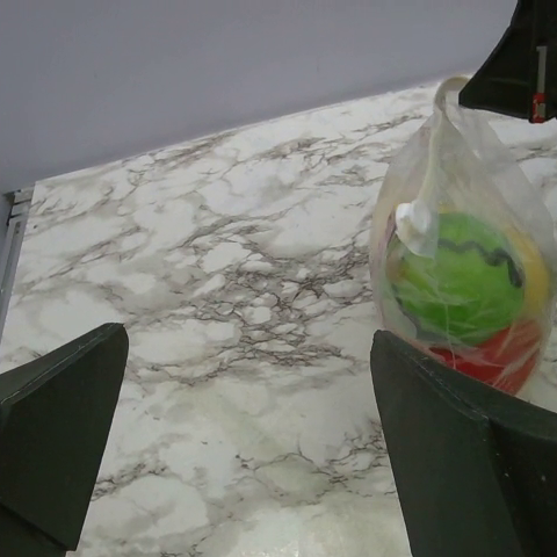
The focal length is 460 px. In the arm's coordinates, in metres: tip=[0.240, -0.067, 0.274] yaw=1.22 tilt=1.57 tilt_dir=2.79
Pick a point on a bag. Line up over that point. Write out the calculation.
Bag: pixel (465, 261)
Spot straight below the gripper: (306, 524)
Gap right in the picture ≈ 0.103 m
Gap up in the picture ≈ 0.078 m
Picture right, in the arm's axes = (cos(yaw), sin(yaw)) = (cos(1.22), sin(1.22)) = (0.344, 0.939)
Picture up, in the arm's axes = (-sin(yaw), cos(yaw)) = (-0.939, 0.344)
Move = gap right × picture right + gap up × picture up = 0.103 × (0.344, 0.939) + 0.078 × (-0.939, 0.344) = (-0.038, 0.124) m
New position = tip + move = (0.240, -0.067) + (-0.038, 0.124) = (0.202, 0.057) m
Distance to move = √((-0.038)² + 0.124²) = 0.130 m
Lined up before moving (within 0.02 m)? 0.130 ≥ 0.02, so no
